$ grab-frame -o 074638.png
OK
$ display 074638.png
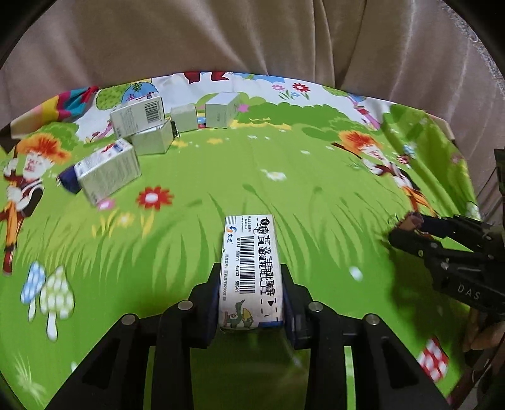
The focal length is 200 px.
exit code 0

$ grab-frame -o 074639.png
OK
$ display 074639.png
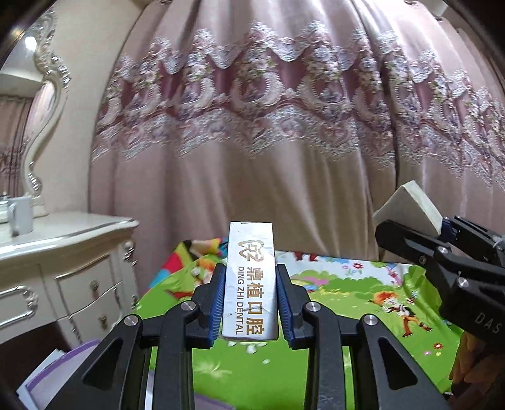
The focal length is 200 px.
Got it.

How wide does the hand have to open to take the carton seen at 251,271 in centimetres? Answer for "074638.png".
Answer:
3.3 centimetres
